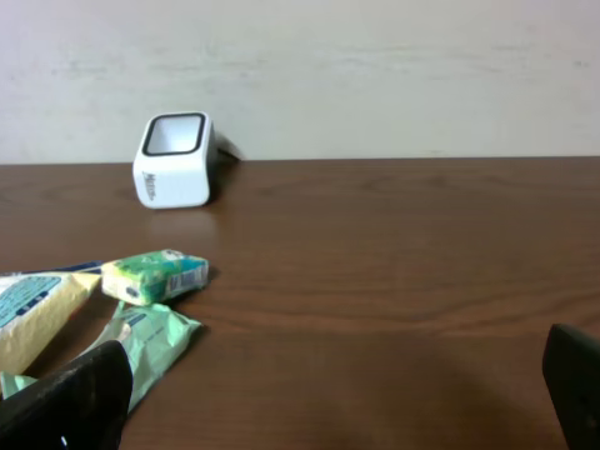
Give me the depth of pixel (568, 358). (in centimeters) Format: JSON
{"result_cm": 7.7}

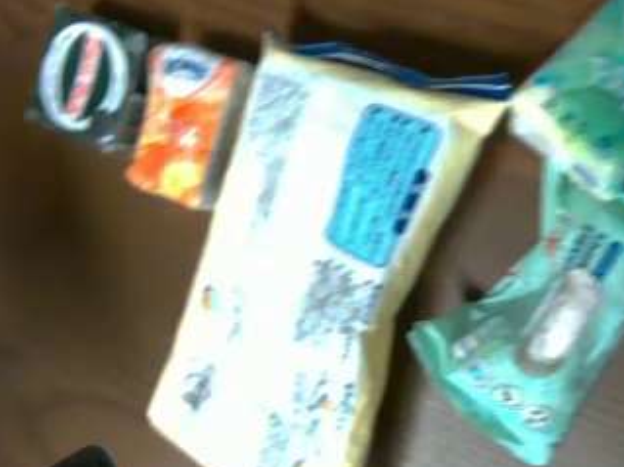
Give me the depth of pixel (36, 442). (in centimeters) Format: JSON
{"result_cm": 40.6}

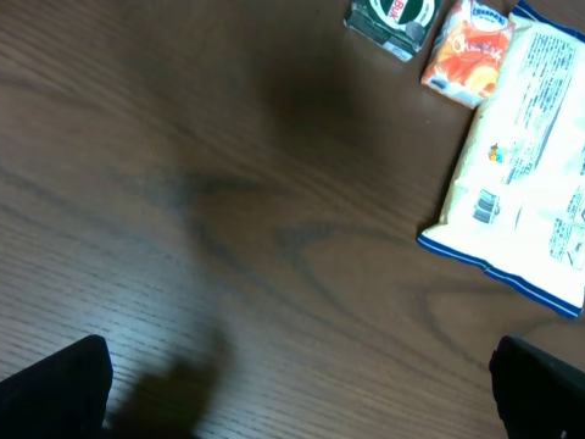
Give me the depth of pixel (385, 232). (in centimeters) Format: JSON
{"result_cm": 30.6}

